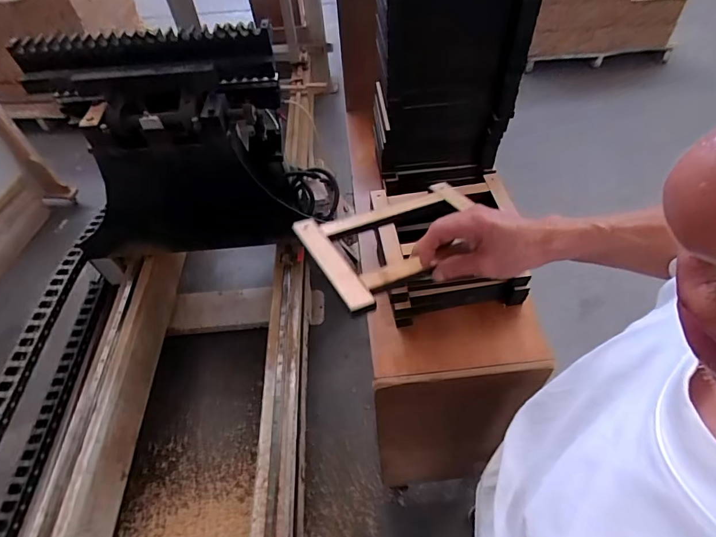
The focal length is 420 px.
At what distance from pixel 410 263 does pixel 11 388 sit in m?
1.47

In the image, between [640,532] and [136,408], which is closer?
[640,532]

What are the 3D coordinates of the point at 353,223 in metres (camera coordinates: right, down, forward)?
(-0.004, -0.059, 0.554)

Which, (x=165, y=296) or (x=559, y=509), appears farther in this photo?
(x=165, y=296)

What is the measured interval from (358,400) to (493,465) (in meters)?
1.14

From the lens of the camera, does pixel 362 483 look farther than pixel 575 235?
Yes

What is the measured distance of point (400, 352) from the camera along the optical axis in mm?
731

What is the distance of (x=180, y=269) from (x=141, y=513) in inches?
36.05

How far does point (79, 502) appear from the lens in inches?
48.07

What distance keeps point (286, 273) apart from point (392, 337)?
101.2 cm

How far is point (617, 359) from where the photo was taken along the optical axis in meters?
0.28

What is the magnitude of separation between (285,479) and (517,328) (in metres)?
0.79

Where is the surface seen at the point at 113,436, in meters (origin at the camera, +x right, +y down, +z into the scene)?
(-0.781, 0.539, 1.364)

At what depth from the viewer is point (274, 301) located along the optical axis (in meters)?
1.51

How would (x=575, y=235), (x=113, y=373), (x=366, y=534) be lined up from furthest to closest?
(x=113, y=373) → (x=366, y=534) → (x=575, y=235)

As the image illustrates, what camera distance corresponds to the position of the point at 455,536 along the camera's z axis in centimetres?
141.7

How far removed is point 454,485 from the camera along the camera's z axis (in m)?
1.43

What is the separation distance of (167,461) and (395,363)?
47.93 inches

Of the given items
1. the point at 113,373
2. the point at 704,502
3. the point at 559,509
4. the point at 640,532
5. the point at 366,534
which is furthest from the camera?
the point at 113,373

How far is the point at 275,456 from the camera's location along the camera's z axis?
3.908ft

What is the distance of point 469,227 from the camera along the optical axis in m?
0.43

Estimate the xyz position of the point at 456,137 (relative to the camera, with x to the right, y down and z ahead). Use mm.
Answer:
(205, -268, 867)

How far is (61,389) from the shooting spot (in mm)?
1580
